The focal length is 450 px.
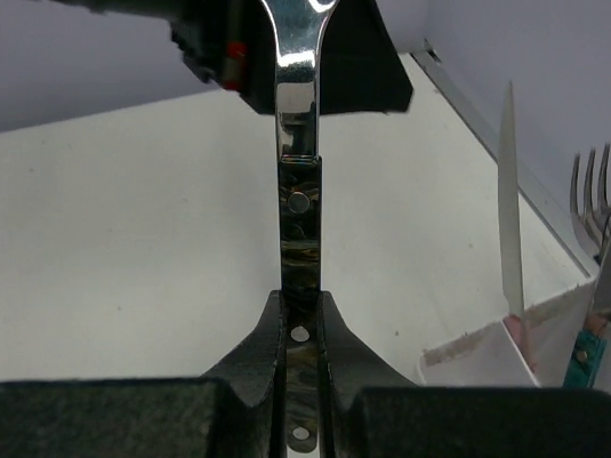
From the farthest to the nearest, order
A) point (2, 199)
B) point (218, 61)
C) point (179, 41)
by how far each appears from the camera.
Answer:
point (2, 199) > point (179, 41) > point (218, 61)

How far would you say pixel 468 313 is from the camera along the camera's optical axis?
1.133 feet

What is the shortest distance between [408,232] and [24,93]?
48.5cm

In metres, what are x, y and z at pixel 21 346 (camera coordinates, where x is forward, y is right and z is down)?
(0.347, -0.222, 0.092)

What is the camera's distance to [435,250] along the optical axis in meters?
0.39

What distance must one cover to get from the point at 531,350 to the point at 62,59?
56.7cm

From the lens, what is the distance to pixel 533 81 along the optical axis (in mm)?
436

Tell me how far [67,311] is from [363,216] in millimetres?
265

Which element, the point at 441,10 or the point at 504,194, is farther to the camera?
the point at 441,10

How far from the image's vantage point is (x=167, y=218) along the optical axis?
42.6cm

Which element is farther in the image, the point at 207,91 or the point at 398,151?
the point at 207,91

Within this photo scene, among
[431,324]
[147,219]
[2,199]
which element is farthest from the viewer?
[2,199]

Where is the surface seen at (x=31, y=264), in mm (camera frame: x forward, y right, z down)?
(399, -245, 32)

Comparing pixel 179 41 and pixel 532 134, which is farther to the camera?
pixel 532 134

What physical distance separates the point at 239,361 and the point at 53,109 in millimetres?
593

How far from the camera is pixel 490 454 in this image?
3.0 cm

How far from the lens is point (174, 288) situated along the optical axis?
0.38 meters

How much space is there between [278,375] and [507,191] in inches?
7.05

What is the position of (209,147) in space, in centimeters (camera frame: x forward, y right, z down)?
(48.9, -10.4, -8.8)

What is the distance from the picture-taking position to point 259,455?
0.05 meters

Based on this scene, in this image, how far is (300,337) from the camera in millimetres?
123

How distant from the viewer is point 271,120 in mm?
513

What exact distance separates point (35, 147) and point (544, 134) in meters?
0.54
